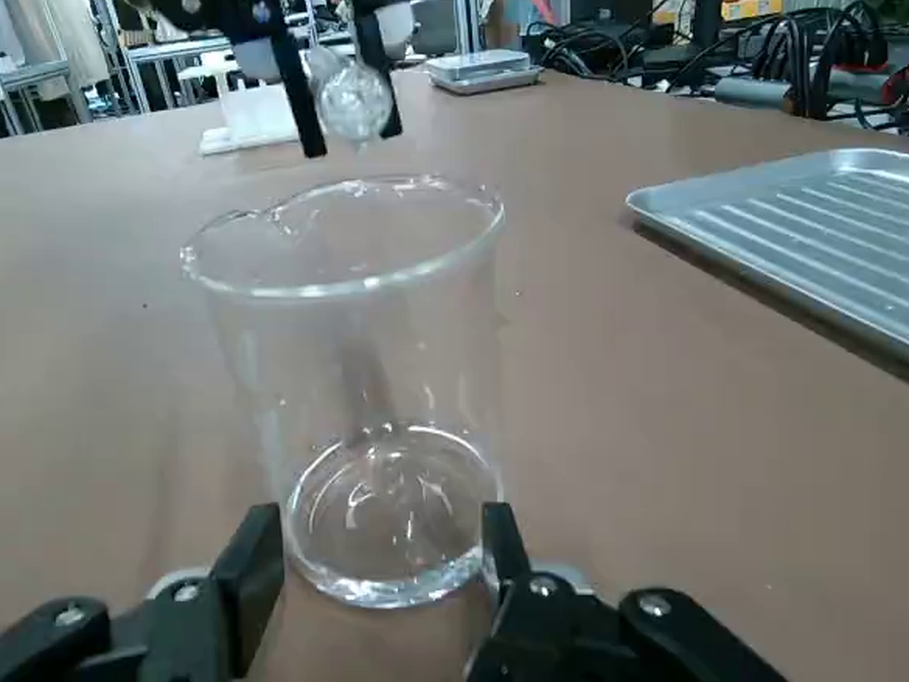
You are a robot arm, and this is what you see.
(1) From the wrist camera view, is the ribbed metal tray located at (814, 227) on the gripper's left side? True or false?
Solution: false
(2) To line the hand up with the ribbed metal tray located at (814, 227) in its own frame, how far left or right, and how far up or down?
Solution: It's 231 mm right and 81 mm up in the gripper's frame.
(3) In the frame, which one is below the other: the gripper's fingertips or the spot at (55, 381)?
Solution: The gripper's fingertips appear below the spot at (55, 381) in the frame.
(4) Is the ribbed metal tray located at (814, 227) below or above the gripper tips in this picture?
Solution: In the picture, the ribbed metal tray located at (814, 227) is above the gripper tips.
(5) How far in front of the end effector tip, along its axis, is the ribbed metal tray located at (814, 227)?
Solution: Around 191 mm forward.
